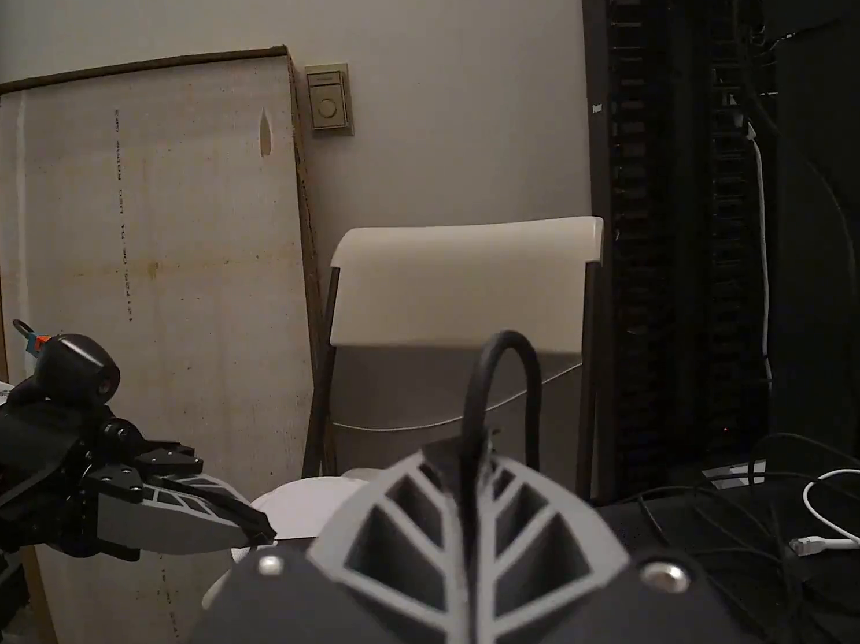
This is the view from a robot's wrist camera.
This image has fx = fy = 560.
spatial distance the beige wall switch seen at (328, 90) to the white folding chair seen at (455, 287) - 19.6 in
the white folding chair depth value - 37.5 in
